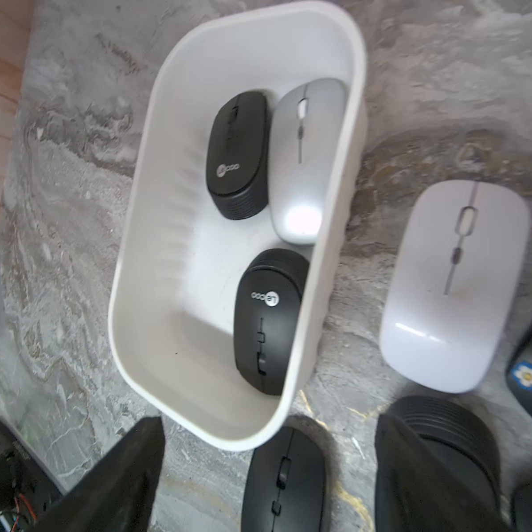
(1) After a 180-degree roll of the camera about its lens axis, is the grey mouse at pixel (310, 109) pictured to the right or left of the white mouse at pixel (461, 253)?
Solution: right
(2) Looking from the bottom of the picture upward, is the white mouse at pixel (461, 253) seen earlier than the grey mouse at pixel (310, 109)?
Solution: yes
(3) Which way would a fan aimed from the white mouse at pixel (461, 253) at the grey mouse at pixel (310, 109) push the air, right or left as seen by the camera?
Solution: left
(4) Trimming the image upward from its lower edge, which of the grey mouse at pixel (310, 109) or the white mouse at pixel (461, 253) is the last to be trimmed off?
Solution: the grey mouse
